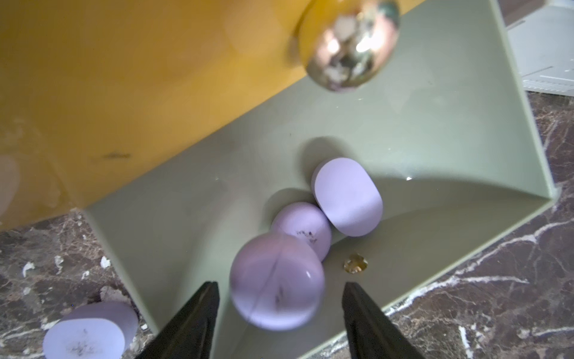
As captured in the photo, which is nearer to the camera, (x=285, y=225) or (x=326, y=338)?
(x=326, y=338)

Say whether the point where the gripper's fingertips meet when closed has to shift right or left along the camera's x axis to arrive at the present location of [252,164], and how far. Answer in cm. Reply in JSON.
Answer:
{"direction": "left", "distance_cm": 2.3}

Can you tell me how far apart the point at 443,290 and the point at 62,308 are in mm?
368

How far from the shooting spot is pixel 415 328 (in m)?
0.213

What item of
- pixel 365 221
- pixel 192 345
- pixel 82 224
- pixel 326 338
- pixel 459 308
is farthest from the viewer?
pixel 459 308

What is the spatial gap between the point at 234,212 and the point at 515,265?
1.013 ft

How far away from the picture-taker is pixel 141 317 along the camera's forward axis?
0.184m

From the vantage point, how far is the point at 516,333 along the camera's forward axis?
227 mm

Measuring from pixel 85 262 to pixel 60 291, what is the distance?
32mm

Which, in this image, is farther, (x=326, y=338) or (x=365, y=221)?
(x=365, y=221)

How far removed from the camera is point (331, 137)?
165 mm

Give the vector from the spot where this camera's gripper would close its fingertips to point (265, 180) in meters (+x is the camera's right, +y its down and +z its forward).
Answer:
(-0.013, -0.049, 0.072)

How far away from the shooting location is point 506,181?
120 mm

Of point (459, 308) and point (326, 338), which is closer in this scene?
point (326, 338)

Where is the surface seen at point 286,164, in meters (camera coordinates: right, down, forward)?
(0.005, -0.011, 0.167)

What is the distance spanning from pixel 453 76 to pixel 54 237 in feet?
1.044

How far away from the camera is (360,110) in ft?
0.517

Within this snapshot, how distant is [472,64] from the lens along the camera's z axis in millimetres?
108

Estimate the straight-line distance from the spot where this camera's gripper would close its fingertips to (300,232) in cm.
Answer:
5.7

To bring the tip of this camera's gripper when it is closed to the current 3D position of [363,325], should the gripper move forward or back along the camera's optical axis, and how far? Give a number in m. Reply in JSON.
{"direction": "back", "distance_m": 0.017}

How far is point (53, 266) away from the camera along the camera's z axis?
0.568 feet

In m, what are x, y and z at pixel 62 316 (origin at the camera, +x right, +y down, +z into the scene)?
(-0.192, 0.113, 0.177)

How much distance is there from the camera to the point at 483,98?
0.111m

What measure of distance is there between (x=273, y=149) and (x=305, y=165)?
0.030 meters

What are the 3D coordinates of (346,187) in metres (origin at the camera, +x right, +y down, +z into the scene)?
(0.046, 0.005, 0.142)

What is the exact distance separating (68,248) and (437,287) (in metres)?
0.356

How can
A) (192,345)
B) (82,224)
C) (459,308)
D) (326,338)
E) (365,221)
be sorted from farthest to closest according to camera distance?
1. (459,308)
2. (82,224)
3. (365,221)
4. (326,338)
5. (192,345)
